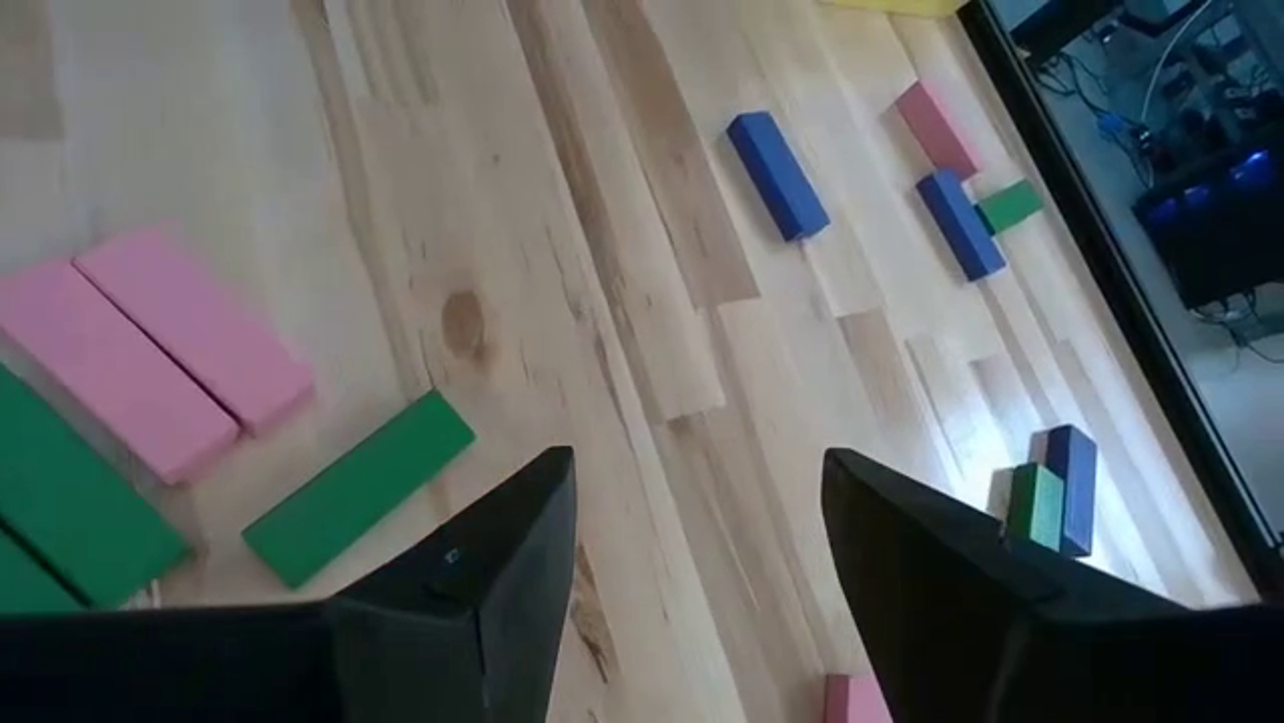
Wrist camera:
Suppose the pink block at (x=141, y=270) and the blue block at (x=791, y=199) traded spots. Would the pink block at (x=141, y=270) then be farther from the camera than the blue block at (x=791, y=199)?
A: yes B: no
A
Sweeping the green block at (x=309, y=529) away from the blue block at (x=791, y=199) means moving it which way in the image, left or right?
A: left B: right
A
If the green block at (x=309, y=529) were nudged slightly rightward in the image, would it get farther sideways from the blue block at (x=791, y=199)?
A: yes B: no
B
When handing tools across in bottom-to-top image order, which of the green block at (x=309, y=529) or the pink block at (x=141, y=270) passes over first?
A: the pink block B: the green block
B
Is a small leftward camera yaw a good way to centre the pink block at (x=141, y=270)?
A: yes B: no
A
